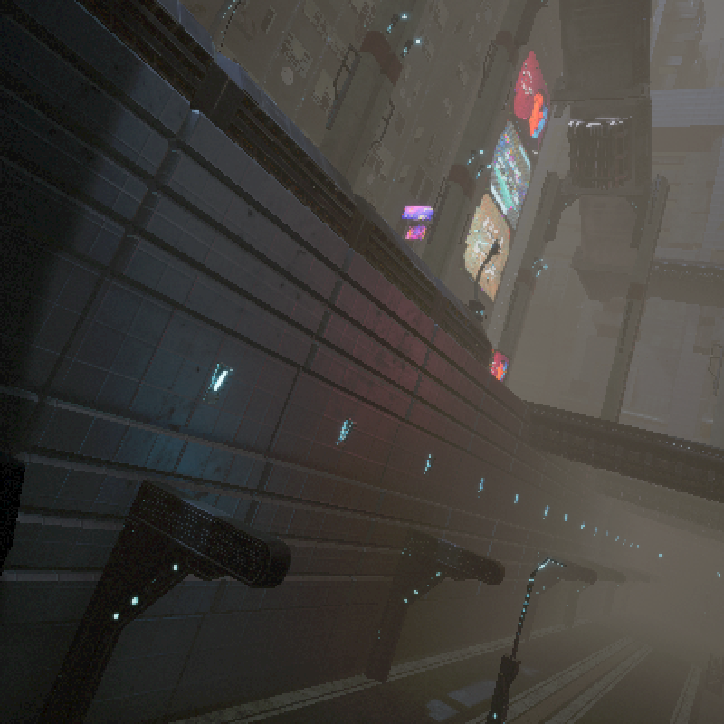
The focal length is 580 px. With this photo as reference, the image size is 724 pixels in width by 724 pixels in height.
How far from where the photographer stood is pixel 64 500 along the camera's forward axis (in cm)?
1090

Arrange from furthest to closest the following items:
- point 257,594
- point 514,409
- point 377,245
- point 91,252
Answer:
point 514,409, point 377,245, point 257,594, point 91,252

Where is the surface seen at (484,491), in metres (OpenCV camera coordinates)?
(5.87, 5.98, 28.16)

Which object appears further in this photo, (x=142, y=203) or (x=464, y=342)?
(x=464, y=342)

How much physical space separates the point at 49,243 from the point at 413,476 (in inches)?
609

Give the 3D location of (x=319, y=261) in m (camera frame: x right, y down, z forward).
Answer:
(-1.08, -2.68, 15.05)

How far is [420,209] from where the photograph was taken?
119 ft

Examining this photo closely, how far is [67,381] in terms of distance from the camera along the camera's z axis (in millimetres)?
10625

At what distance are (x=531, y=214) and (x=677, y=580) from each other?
50.6 m

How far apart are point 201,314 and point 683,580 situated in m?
81.6

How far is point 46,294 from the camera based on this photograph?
994 centimetres

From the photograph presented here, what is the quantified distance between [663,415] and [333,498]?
44.1 m

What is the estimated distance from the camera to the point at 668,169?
6023 centimetres

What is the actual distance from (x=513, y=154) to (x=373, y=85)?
2923 centimetres

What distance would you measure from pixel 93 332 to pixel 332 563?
10725mm

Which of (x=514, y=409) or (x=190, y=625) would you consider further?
(x=514, y=409)

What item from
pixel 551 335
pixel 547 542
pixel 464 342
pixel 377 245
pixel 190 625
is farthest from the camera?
pixel 551 335

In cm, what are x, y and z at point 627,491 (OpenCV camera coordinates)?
(2095, 997, 4600)

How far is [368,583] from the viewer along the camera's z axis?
20.3 metres

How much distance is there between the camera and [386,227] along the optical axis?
18.7 metres

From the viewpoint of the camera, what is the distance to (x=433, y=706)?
20.6m

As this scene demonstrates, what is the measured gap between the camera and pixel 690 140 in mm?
59368
